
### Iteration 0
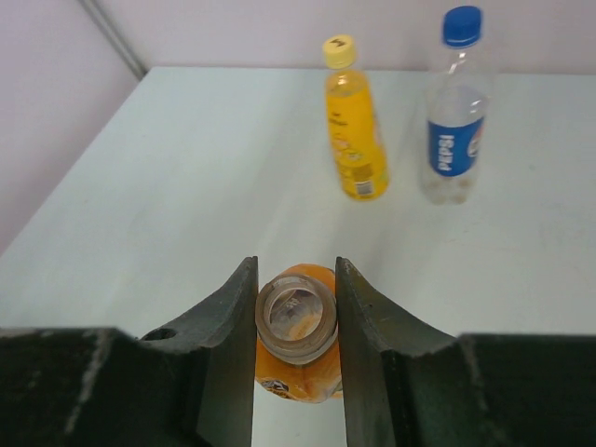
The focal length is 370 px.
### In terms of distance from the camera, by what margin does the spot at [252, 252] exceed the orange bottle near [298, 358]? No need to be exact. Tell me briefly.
The gap is 38 cm.

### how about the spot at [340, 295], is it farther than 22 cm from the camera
No

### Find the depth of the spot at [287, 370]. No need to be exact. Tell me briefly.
The depth is 14 cm.


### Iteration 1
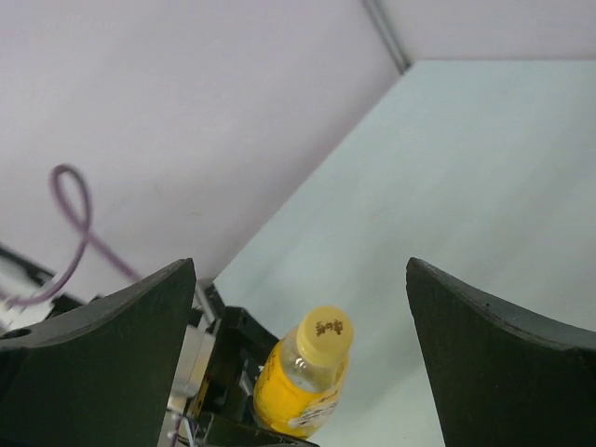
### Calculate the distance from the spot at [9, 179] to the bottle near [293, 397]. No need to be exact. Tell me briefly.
My estimate is 67 cm.

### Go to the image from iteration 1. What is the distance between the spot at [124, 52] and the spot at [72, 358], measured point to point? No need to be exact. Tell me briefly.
Roughly 71 cm.

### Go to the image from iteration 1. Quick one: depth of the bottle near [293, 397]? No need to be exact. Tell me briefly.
That's 23 cm.


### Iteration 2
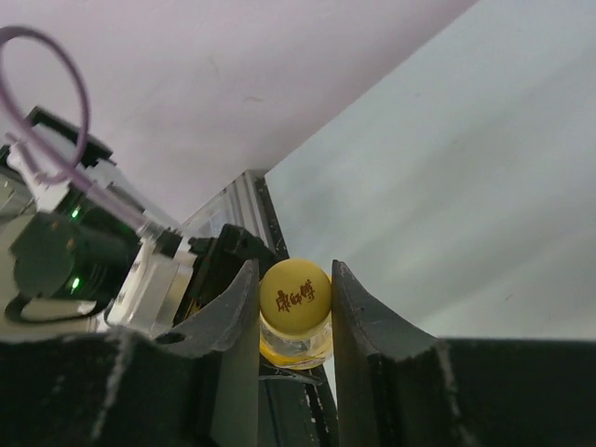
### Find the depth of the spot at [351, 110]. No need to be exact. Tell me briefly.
Roughly 70 cm.

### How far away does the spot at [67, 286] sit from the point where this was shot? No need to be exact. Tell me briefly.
The spot at [67, 286] sits about 24 cm away.


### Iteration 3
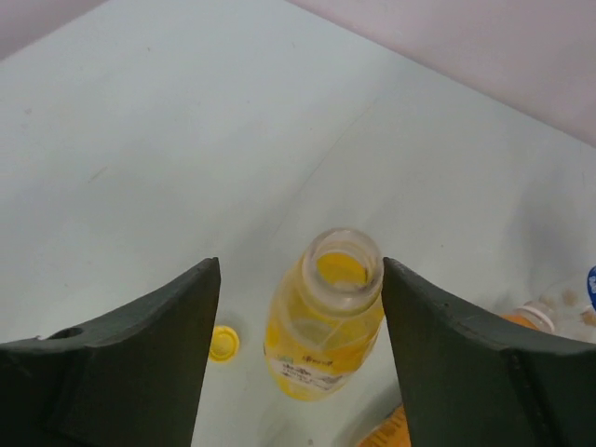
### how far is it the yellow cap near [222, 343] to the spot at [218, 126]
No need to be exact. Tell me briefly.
Approximately 25 cm.

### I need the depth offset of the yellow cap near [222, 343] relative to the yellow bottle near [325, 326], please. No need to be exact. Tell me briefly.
18 cm farther.

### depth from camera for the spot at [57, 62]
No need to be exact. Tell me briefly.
It's about 47 cm away.

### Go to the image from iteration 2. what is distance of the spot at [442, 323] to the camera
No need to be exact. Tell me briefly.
41 cm, roughly.

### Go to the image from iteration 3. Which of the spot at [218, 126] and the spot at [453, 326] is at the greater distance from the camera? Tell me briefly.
The more distant is the spot at [218, 126].

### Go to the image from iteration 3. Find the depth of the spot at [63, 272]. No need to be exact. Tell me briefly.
About 34 cm from the camera.

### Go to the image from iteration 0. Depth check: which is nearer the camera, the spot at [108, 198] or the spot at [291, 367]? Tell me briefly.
The spot at [291, 367] is nearer.

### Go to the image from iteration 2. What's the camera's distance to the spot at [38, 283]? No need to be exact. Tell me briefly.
Estimated at 24 cm.

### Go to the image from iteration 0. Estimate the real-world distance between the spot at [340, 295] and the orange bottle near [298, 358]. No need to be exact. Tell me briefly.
My estimate is 3 cm.

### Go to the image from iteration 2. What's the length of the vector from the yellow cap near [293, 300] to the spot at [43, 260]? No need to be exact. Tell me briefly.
They're about 21 cm apart.

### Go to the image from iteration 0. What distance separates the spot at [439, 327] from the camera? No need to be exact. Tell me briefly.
Around 40 cm.

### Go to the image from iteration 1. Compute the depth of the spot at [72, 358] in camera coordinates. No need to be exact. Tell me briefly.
That's 7 cm.

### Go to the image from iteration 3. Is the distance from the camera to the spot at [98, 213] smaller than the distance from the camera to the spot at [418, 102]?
Yes

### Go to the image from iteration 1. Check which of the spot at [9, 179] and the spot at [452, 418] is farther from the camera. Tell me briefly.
The spot at [9, 179], it's more distant.

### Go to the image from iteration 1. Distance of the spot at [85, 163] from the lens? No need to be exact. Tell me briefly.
The spot at [85, 163] sits about 67 cm away.

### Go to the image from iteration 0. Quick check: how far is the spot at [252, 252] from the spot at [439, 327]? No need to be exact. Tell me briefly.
Somewhere around 26 cm.

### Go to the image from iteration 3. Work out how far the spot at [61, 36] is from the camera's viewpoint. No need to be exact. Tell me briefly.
Depth: 50 cm.

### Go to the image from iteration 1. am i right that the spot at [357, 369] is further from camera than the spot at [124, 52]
No

